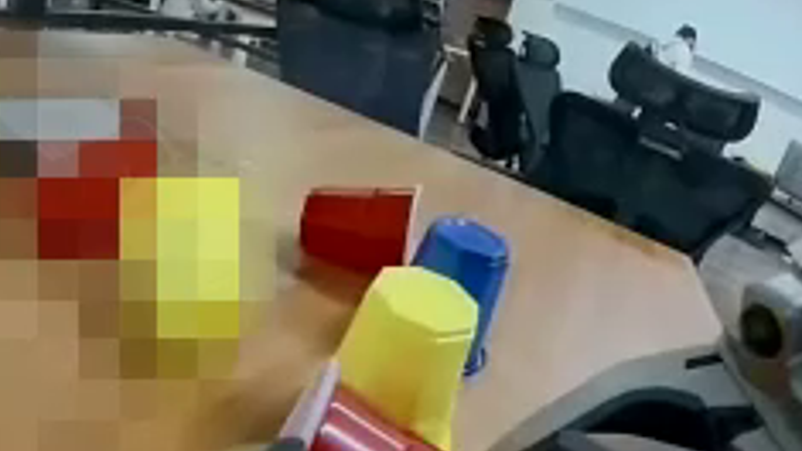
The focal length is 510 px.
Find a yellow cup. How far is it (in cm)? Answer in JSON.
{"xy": [411, 336], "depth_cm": 19.1}
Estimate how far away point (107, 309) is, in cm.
24.0
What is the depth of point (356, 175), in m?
0.55
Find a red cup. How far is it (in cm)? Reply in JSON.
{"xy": [349, 227], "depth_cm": 33.8}
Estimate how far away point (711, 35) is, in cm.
422.6
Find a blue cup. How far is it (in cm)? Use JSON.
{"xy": [459, 251], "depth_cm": 27.1}
